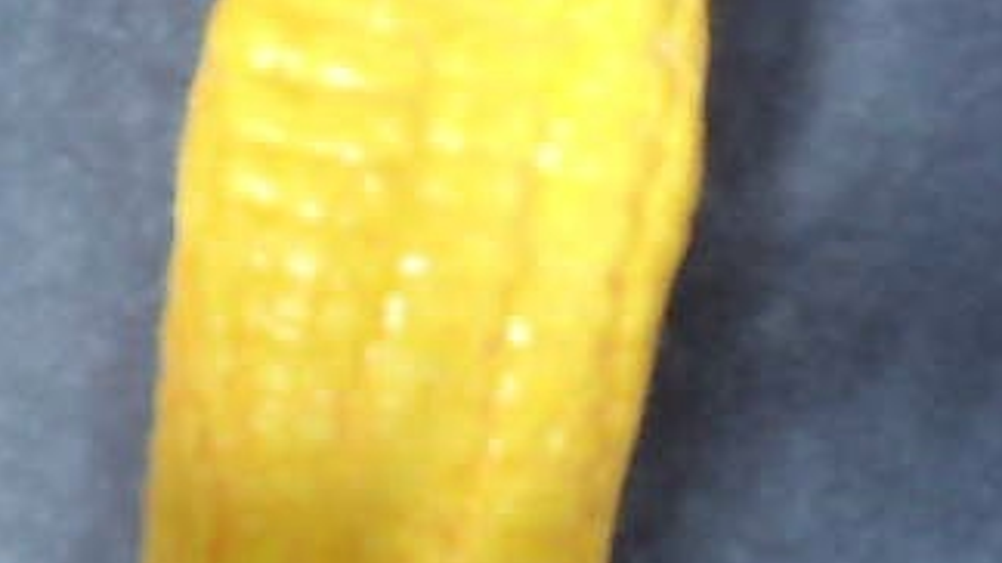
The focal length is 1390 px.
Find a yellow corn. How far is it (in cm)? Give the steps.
Location: (443, 162)
Edge pixels: (152, 454), (613, 508)
Size in the image = sqrt((613 - 152)^2 + (508 - 454)^2) = 464 px
Actual size ≈ 3.4 cm
Distance from the camera = focal length * actual size / size in the image = 1390 * 3.4 / 464 = 10.2 cm
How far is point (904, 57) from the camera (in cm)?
12.0
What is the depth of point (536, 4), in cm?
9.5
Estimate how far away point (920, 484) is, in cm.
12.7
